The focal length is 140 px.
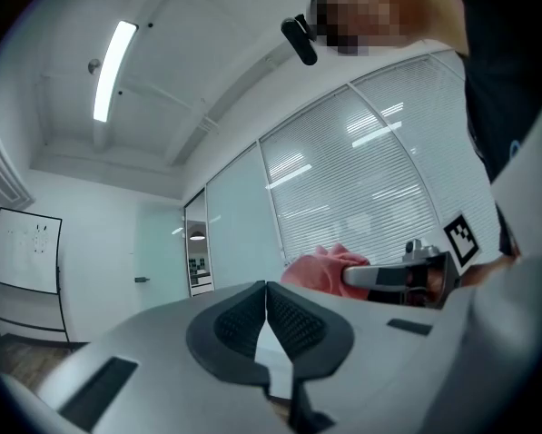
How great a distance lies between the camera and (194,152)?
100.52 inches

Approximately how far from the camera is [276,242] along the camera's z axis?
1.172 m

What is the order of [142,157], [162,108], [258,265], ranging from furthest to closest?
[142,157], [162,108], [258,265]

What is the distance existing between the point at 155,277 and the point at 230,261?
1.580m

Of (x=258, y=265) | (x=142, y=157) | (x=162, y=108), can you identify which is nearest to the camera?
(x=258, y=265)

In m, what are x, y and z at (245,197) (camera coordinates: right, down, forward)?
(-0.276, -0.213, 1.462)

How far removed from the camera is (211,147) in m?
2.101

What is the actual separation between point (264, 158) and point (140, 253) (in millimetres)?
2443

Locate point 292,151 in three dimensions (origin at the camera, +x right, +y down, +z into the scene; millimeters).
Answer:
(201, -599, 1165)

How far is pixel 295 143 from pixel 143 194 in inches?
106.26

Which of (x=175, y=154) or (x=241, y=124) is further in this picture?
(x=175, y=154)

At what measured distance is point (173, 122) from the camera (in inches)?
70.97

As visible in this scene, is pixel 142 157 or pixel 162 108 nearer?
pixel 162 108

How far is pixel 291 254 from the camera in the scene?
1071 mm

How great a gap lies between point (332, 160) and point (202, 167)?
2.132 meters

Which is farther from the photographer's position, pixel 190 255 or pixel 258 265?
pixel 190 255

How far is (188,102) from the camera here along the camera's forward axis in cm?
159.6

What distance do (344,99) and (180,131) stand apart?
2565mm

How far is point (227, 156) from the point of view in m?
1.774

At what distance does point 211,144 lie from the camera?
6.967 ft

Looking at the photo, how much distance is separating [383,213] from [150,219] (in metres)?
3.121

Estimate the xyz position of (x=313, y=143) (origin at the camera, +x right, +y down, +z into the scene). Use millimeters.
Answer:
(364, -616, 1049)

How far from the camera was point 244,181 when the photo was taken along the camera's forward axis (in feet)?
4.928
